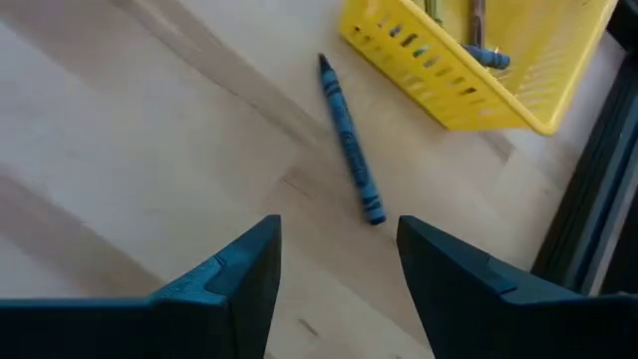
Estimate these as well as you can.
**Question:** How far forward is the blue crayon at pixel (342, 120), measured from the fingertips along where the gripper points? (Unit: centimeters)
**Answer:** 7.2 centimeters

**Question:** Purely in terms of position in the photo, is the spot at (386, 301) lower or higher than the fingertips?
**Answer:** lower

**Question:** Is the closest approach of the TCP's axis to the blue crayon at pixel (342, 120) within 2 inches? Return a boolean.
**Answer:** true

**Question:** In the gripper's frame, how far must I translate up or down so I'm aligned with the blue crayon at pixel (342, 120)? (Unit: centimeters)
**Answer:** 2.5 centimeters up

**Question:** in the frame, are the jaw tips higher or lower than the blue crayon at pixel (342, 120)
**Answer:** lower

